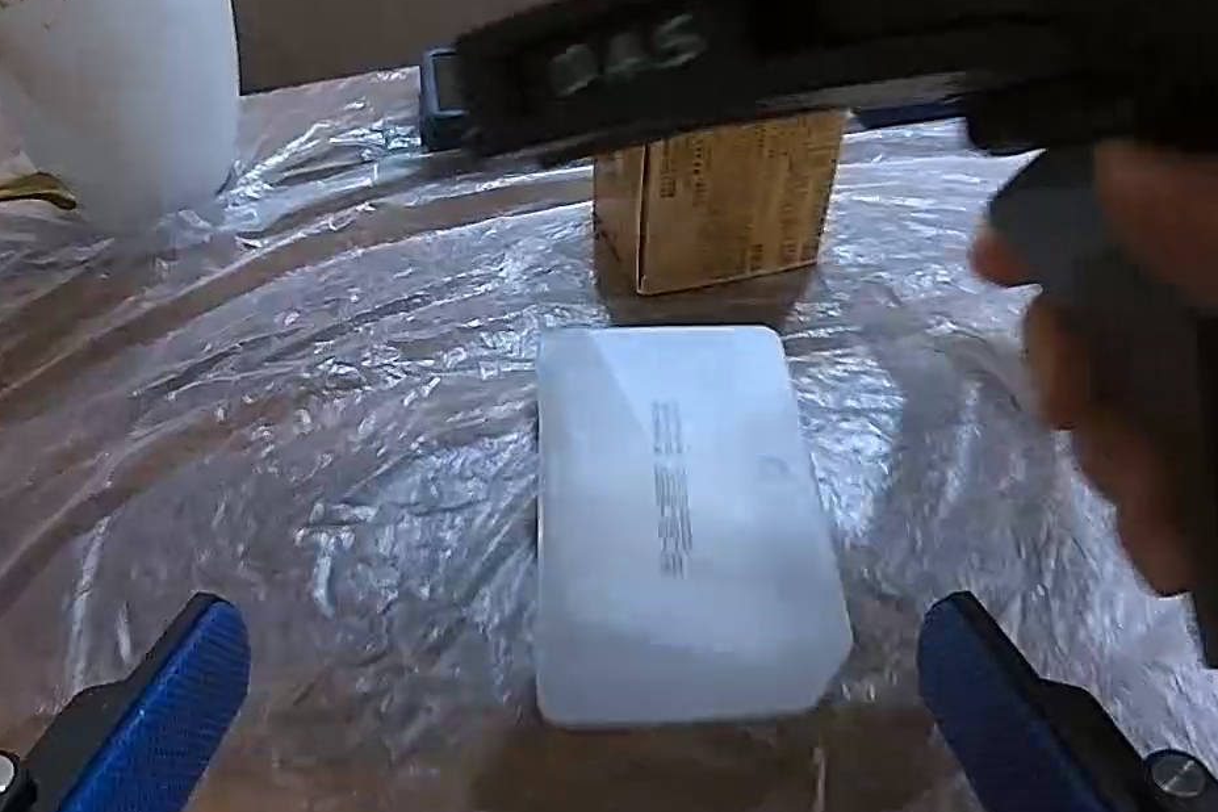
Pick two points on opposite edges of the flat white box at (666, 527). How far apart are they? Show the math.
Actual span ≈ 5.3 cm
Edges: (538, 527), (831, 527)
Apparent span = 831 - 538 = 293 px
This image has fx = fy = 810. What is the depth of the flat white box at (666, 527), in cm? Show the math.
Depth = focal length * actual span / apparent span = 810 * 5.3 / 293 = 14.7 cm
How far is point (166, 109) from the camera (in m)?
0.215
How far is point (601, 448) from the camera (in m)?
0.153
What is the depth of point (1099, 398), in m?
0.106
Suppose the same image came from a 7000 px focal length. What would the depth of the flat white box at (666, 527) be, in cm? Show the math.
Depth = focal length * actual span / apparent span = 7000 * 5.3 / 293 = 126.6 cm
